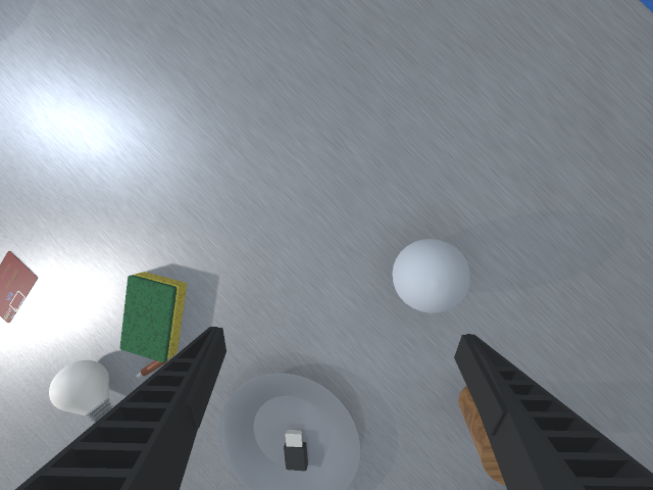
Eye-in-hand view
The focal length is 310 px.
How far does the sponge near (152, 315) sit from the plate near (267, 426) (inches)? Use a full sentence. Answer: distance from the plate near (267, 426) to the sponge near (152, 315) is roughly 7.2 inches
Where along the depth axis is the bulb near (82, 389), counting from the camera (inches)? Use a full sentence. Answer: Looking through the camera, the bulb near (82, 389) is about 13.6 inches away.
Distance between the card near (13, 285) and the plug near (295, 451) please
[inches] Use a full sentence. Answer: Going straight from the card near (13, 285) to the plug near (295, 451) covers 16.5 inches.
Taking depth into account, what's the distance between the ball near (431, 276) and the bulb near (82, 389) (inches)? Use a full sentence. Answer: The distance separating the ball near (431, 276) and the bulb near (82, 389) is roughly 15.7 inches.
Hey, which is nearer the camera, the plug near (295, 451) or the card near (13, 285)? Use a full sentence. Answer: Out of the plug near (295, 451) and the card near (13, 285), closest to the camera is the plug.
how about the ball near (431, 276), is it farther than 7 inches from the camera
Return a boolean. Answer: true
